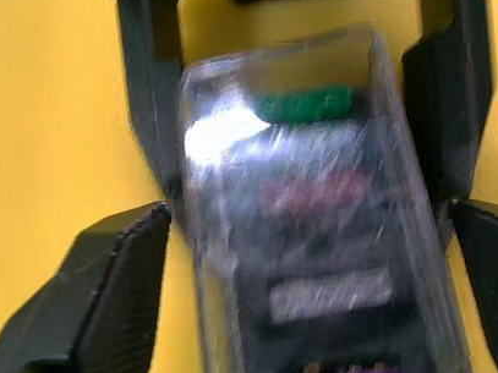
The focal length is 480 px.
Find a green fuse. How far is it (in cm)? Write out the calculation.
Position in the image: (327, 103)
Endpoints: (255, 111), (352, 100)
Span in pixels = sqrt((352 - 255)^2 + (111 - 100)^2) = 98 px
Real span: about 2.0 cm
Depth = focal length * real span / span in pixels = 480 * 2.0 / 98 = 9.8 cm
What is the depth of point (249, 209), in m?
0.095
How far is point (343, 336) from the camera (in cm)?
8.8
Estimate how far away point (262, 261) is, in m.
0.092
